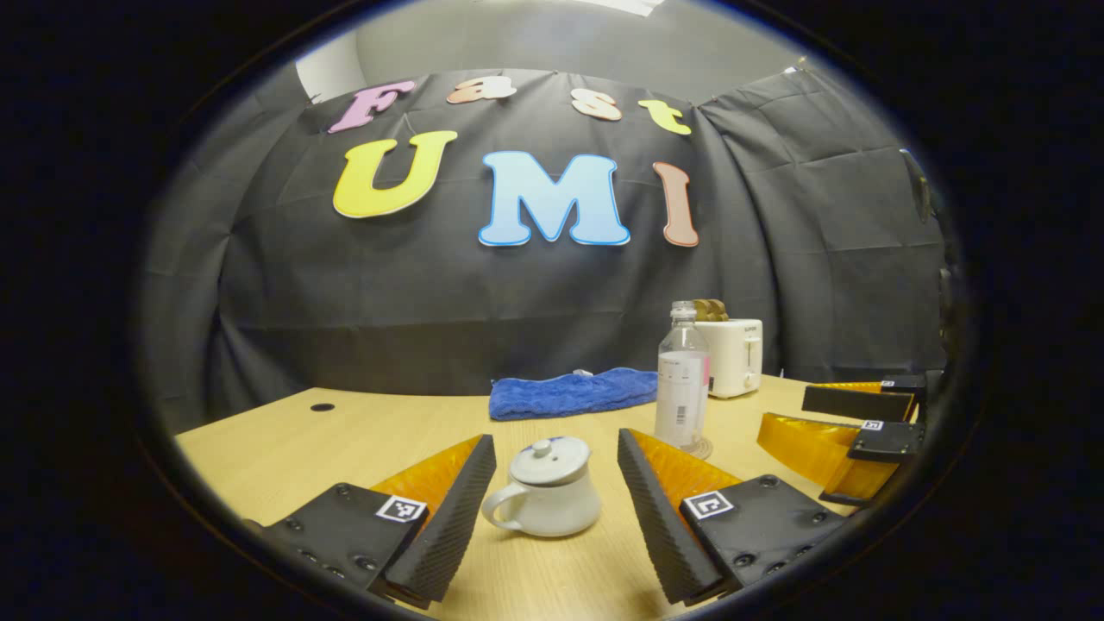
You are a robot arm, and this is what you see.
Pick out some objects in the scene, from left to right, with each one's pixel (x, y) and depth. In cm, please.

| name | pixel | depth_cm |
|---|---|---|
| yellow letter U | [354, 195] | 51.9 |
| blue towel | [511, 398] | 51.6 |
| white ceramic teapot | [550, 491] | 15.9 |
| blue letter M | [586, 183] | 67.2 |
| brown letter I | [679, 230] | 73.3 |
| clear plastic bottle | [684, 354] | 28.0 |
| white toaster | [736, 345] | 43.7 |

